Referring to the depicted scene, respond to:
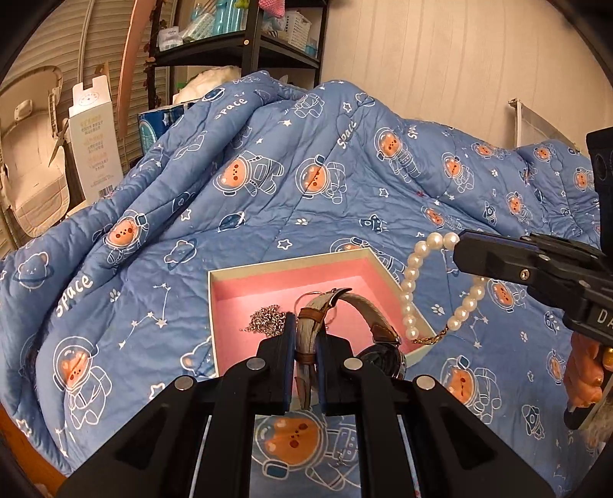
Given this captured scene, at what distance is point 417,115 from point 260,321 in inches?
53.81

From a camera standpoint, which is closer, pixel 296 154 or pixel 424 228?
pixel 296 154

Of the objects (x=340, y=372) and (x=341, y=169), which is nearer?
(x=340, y=372)

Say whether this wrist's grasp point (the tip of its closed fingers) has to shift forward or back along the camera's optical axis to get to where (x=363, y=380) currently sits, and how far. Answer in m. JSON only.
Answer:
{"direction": "back", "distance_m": 0.061}

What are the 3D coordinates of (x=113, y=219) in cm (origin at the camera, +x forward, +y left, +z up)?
(25.8, 28.6, 5.7)

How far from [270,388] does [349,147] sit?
453mm

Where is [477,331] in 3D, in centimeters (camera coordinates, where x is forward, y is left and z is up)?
(26.3, -24.8, -10.7)

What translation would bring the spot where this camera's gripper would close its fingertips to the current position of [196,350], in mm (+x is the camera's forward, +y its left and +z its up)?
(80, 112, -61)

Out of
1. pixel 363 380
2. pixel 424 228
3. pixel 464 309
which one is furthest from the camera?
pixel 424 228

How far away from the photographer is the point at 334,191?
0.428 m

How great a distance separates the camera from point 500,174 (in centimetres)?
47.4

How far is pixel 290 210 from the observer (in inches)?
16.19

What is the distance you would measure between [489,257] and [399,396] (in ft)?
0.253

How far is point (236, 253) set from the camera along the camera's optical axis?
33.3 centimetres

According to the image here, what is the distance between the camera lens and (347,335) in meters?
0.250

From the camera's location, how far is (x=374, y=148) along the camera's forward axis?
0.444 m

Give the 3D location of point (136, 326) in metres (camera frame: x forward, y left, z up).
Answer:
(0.208, 0.193, -0.077)

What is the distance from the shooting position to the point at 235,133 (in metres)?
0.378

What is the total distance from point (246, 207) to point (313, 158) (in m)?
0.147

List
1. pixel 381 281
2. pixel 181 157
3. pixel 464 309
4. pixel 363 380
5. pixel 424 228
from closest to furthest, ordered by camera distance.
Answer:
1. pixel 363 380
2. pixel 464 309
3. pixel 381 281
4. pixel 181 157
5. pixel 424 228

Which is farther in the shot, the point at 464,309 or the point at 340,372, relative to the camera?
the point at 464,309

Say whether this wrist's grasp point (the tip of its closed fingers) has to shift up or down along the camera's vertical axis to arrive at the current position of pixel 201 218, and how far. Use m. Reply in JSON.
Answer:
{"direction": "up", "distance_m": 0.098}

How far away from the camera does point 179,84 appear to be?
1.263m

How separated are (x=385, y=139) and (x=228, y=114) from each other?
322 millimetres

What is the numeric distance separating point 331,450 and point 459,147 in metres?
0.698

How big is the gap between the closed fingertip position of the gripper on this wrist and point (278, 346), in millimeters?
40

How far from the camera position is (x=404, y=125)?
20.25 inches
